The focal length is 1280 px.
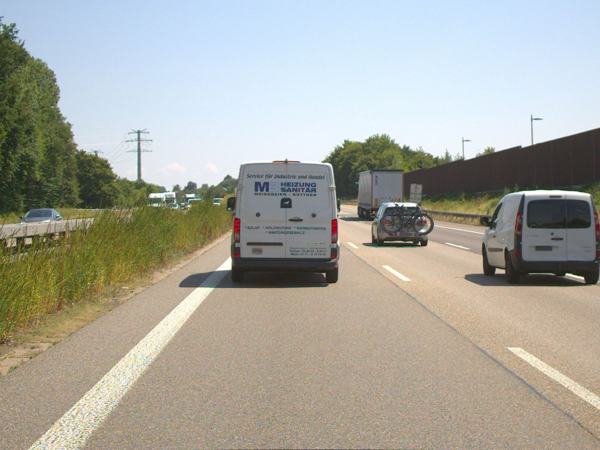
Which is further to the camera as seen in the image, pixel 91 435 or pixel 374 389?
pixel 374 389

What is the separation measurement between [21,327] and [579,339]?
20.3 feet

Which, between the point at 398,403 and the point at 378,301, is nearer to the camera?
the point at 398,403

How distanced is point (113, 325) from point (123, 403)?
20.0 feet

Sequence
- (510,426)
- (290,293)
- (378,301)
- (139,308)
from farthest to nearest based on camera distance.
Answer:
1. (290,293)
2. (378,301)
3. (139,308)
4. (510,426)

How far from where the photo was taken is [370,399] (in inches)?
393

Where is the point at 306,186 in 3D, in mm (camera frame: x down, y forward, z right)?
(-665, 22247, 119)

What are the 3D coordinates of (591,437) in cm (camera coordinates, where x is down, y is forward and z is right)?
(139, 846, 192)

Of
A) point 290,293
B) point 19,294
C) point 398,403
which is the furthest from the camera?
point 290,293

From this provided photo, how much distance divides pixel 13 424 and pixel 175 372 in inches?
114

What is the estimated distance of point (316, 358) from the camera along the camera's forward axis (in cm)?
1257

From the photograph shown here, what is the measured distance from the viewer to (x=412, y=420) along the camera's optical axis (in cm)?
908

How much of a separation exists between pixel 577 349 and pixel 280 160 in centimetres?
956

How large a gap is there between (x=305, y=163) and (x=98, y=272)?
4.60 m

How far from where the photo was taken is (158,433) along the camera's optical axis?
8427 mm

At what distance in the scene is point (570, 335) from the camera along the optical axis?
15110 millimetres

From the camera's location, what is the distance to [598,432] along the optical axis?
28.4ft

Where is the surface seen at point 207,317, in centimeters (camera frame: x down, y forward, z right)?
(120, 1693, -122)

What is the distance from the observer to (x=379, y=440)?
324 inches

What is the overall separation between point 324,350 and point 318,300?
270 inches

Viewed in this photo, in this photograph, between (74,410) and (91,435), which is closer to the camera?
(91,435)

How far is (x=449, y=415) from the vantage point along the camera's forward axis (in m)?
9.27

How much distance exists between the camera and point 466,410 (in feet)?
31.2
